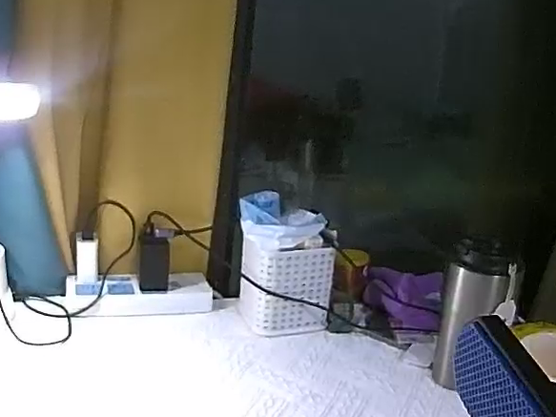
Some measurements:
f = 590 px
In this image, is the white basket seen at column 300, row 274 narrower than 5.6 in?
Yes
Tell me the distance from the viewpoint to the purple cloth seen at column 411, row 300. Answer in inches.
26.3 in
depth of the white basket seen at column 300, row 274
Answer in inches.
26.9 in
